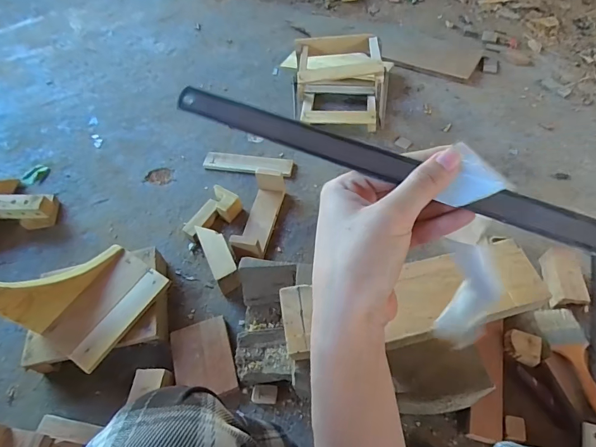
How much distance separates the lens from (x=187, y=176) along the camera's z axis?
1046 millimetres

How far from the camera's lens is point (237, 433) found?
26.2 centimetres

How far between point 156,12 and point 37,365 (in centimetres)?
141.8

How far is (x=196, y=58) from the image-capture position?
4.511 feet

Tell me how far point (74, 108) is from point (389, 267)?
1350mm

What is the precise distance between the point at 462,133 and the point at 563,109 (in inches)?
12.61

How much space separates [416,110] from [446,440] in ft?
2.812

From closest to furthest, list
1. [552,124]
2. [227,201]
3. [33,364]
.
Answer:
[33,364] → [227,201] → [552,124]

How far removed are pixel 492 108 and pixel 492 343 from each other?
72.7cm

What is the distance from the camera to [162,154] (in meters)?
1.089

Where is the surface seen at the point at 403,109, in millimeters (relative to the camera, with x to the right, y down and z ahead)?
(315, -339, 1135)

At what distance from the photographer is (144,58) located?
1396 mm

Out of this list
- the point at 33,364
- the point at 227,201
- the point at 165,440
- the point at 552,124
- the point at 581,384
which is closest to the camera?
the point at 165,440

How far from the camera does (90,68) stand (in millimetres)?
1389

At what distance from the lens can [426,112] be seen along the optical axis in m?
1.123

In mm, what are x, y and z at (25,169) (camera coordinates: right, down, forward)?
(-763, -152, 1131)

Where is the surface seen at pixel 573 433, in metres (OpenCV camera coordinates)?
(0.451, 0.343, 0.612)

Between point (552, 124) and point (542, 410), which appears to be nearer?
point (542, 410)

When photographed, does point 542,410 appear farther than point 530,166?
No

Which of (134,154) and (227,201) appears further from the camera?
(134,154)

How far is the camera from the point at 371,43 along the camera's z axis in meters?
1.001

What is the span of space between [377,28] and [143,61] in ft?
2.711

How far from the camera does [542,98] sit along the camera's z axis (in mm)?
1119
